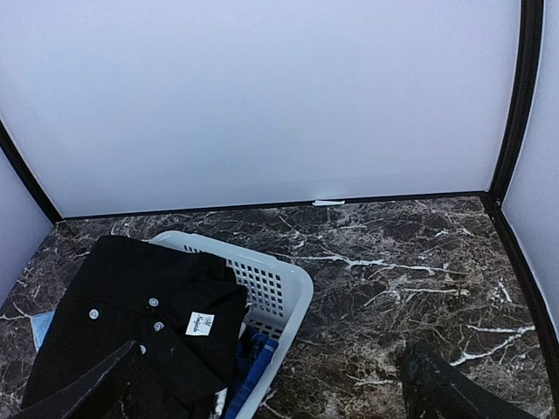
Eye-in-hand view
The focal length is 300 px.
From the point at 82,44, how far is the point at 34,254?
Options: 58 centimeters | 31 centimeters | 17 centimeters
58 centimeters

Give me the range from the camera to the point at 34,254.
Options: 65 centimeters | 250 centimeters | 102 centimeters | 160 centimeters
65 centimeters

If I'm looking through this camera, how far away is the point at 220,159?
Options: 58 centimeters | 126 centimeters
58 centimeters

